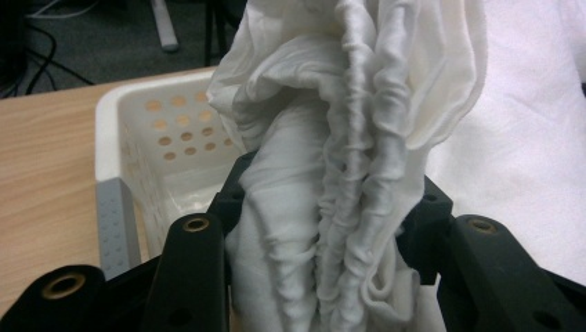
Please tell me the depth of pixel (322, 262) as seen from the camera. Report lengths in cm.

~7.1 cm.

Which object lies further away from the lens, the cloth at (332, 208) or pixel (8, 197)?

Pixel (8, 197).

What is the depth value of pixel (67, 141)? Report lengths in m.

~0.244 m.

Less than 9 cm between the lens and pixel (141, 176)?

No.

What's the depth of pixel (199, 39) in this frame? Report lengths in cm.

~144.0 cm.

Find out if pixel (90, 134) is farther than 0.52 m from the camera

No.

